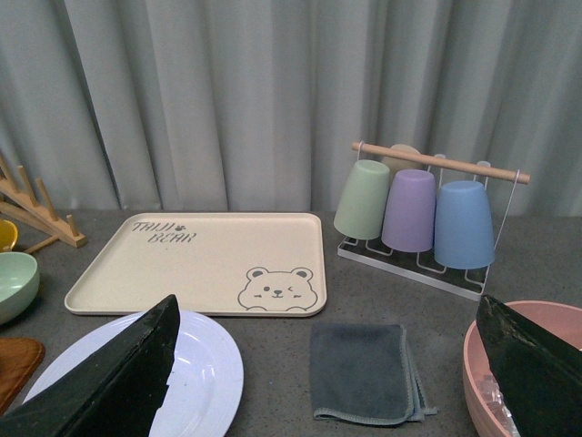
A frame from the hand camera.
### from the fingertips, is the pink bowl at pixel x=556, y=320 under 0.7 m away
yes

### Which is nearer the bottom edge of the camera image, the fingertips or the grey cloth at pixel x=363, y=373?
the grey cloth at pixel x=363, y=373

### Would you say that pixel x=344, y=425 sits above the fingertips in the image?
no

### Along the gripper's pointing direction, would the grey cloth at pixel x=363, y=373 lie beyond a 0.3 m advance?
no

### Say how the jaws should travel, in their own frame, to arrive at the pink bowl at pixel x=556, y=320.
0.273 m to the right, 0.211 m down and 0.203 m forward

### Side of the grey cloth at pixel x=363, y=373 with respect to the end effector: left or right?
right

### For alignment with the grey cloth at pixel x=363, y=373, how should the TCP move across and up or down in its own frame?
0.073 m to the right and 0.284 m down

